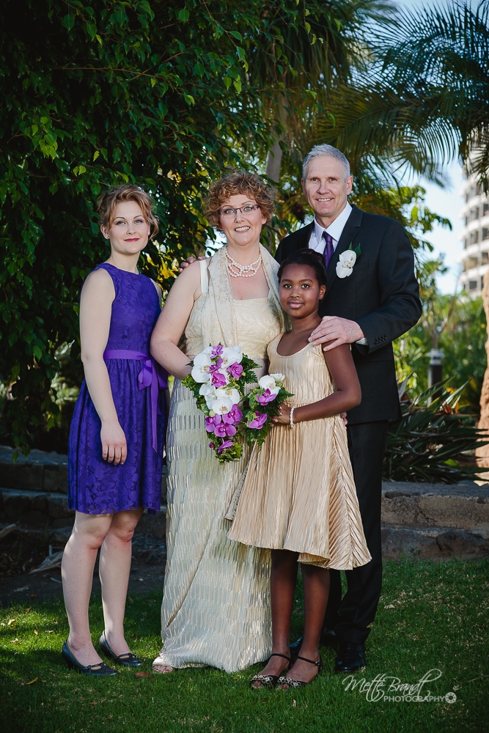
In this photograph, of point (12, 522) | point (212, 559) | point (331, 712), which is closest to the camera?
point (331, 712)

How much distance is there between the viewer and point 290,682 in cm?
334

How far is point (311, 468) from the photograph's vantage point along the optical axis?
11.2ft

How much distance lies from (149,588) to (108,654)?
1621mm

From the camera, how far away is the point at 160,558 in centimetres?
617

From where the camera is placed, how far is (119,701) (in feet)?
10.7

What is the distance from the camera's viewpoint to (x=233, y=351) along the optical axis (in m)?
3.24

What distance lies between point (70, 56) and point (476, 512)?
4.60m

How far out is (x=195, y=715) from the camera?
124 inches

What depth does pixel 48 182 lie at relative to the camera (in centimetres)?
480

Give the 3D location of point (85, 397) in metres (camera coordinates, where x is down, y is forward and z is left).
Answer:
(0.16, 3.66, 0.81)

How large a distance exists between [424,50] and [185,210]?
4.68 meters

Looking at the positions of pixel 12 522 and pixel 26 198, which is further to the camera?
pixel 12 522

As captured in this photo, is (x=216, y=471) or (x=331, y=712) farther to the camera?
(x=216, y=471)

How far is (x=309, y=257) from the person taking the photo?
137 inches

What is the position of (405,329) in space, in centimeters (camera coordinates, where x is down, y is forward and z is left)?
(-19, 363, -81)

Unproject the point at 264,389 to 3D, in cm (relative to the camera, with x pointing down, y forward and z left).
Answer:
(10, 322, -9)

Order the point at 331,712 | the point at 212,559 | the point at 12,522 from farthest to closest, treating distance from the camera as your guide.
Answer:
the point at 12,522, the point at 212,559, the point at 331,712

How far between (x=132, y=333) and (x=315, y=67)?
6651 mm

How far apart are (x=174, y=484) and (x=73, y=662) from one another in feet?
3.32

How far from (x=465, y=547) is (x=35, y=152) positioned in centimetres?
420

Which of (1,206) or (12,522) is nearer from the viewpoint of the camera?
(1,206)

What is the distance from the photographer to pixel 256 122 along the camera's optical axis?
5.45 metres
